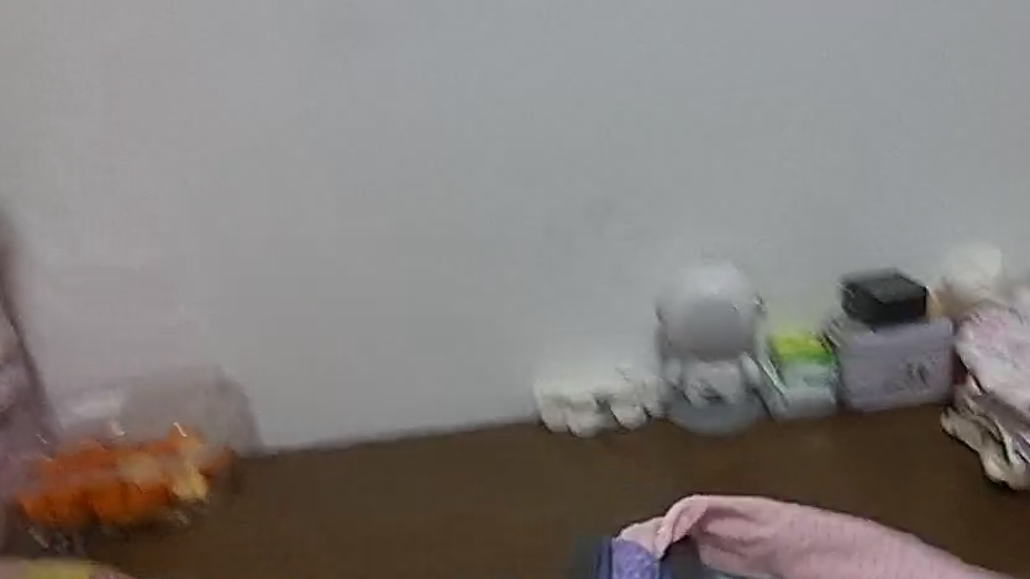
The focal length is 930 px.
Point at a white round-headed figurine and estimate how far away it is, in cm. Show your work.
Pixel: (711, 312)
Edge pixels: (660, 347), (756, 347)
Span in the image = 756 − 660 = 96 px
Actual span ≈ 8.2 cm
Distance from the camera = focal length × actual span ÷ span in the image = 930 × 8.2 ÷ 96 = 79.4 cm
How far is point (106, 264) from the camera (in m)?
0.74
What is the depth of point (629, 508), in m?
0.67
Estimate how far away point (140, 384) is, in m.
0.75
